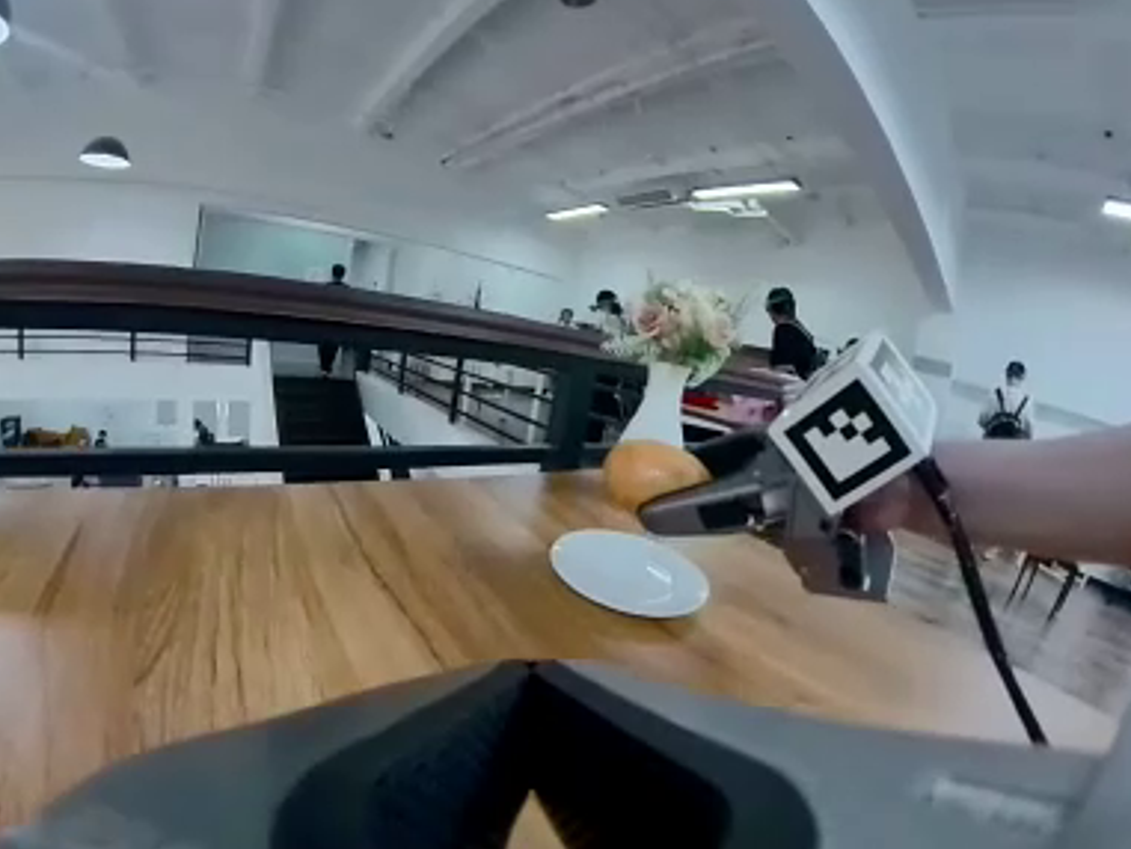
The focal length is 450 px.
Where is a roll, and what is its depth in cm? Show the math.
Location: (654, 470)
Endpoints: (603, 486), (686, 453)
Apparent size = sqrt((686 - 603)**2 + (486 - 453)**2) = 89 px
True size ~ 6.9 cm
Depth = focal length * true size / apparent size = 450 * 6.9 / 89 = 34.9 cm
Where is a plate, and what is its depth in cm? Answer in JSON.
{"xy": [627, 571], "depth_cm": 40.9}
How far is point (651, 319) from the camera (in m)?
0.53
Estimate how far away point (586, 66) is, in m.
3.34
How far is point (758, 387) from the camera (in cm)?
125.4
